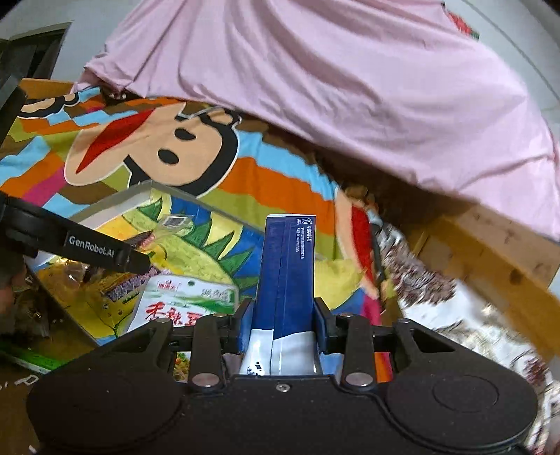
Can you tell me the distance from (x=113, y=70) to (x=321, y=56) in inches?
23.29

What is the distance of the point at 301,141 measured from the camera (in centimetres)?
58.1

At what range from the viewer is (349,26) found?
1.619ft

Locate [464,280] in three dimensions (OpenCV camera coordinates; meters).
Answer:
(0.346, 0.074, 0.412)

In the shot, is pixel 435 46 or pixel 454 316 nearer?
pixel 454 316

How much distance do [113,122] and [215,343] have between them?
492mm

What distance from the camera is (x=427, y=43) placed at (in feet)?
1.426

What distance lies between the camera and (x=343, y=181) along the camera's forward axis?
607 mm

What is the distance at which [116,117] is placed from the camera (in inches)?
17.16

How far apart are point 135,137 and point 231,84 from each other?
0.299 metres

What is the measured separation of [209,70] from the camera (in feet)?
1.907

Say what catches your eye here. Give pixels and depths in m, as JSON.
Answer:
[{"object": "tall blue-and-white carton", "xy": [287, 259], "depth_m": 0.169}]

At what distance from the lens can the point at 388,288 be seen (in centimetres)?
37.3

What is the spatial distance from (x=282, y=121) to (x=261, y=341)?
0.540 m

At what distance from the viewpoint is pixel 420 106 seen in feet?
1.516

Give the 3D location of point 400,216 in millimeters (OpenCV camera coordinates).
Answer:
(339, -72, 706)

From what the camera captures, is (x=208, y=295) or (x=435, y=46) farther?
(x=435, y=46)

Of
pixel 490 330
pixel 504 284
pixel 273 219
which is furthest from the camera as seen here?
pixel 504 284
